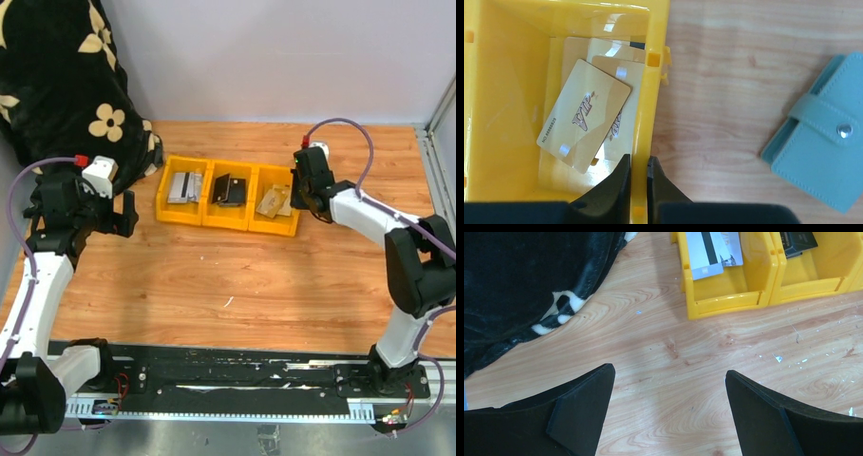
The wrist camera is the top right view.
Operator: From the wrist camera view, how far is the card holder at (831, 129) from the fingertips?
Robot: 140 mm
